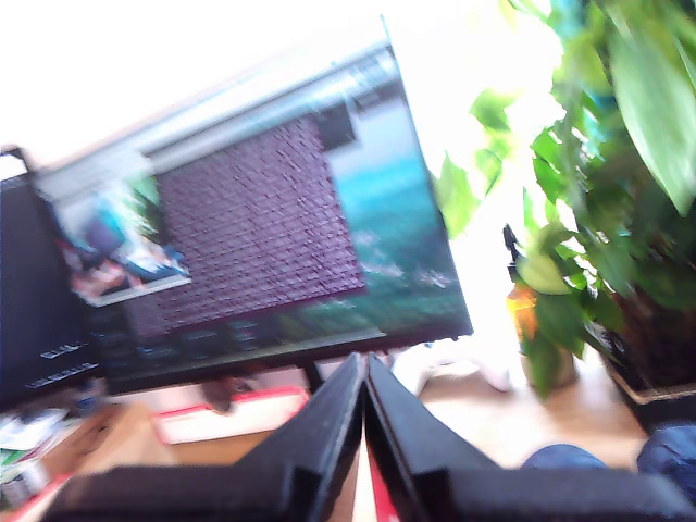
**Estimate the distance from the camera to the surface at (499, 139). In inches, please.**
20.7

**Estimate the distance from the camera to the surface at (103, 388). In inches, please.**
29.7

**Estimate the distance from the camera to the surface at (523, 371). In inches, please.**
23.2

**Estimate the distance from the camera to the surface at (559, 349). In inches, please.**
21.5

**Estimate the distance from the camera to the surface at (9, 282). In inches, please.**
28.8

